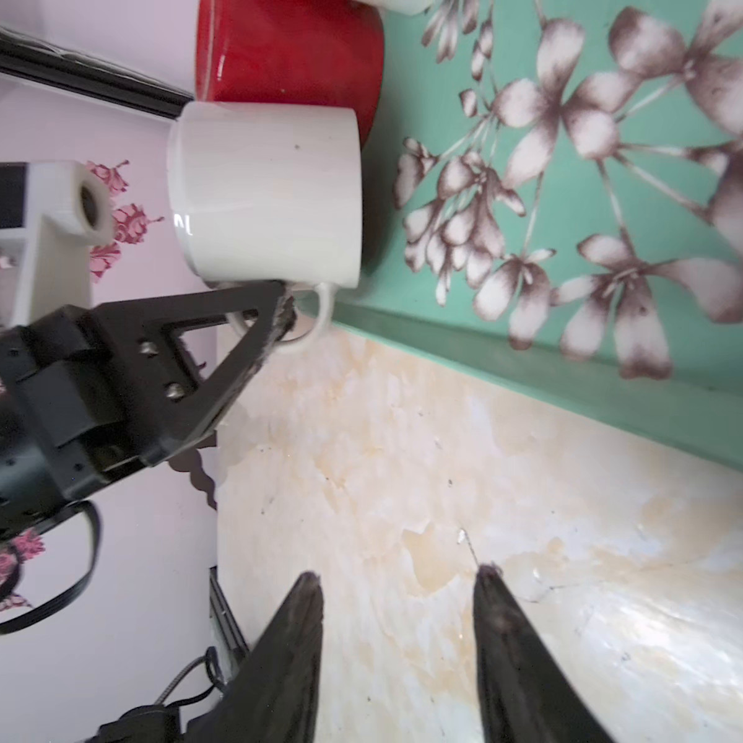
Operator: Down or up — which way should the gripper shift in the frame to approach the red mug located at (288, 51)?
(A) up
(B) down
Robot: A
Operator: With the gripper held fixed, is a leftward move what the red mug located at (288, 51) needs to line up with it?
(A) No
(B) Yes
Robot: A
